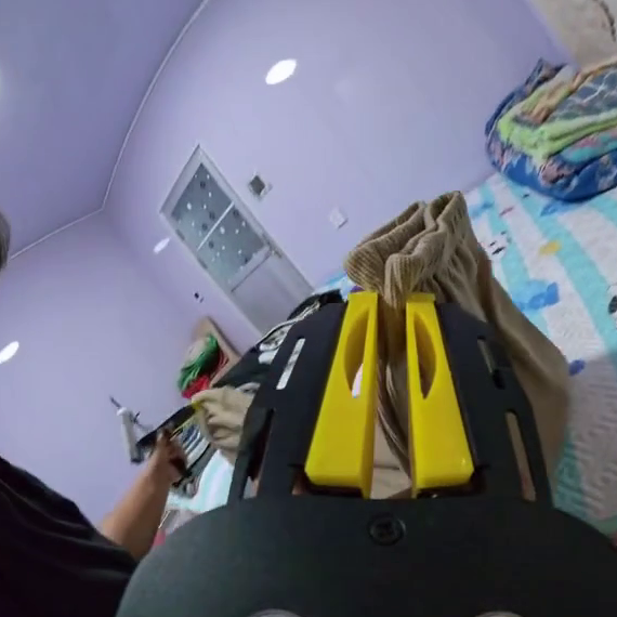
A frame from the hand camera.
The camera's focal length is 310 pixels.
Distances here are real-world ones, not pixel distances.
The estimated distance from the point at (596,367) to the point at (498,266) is 0.5 m.
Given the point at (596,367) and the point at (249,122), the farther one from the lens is the point at (249,122).
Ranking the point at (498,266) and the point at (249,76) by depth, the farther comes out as the point at (249,76).
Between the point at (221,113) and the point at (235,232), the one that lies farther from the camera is the point at (235,232).
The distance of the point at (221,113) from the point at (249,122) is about 0.3 m.
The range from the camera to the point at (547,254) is 0.5 m.
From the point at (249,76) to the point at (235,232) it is 1.2 m.
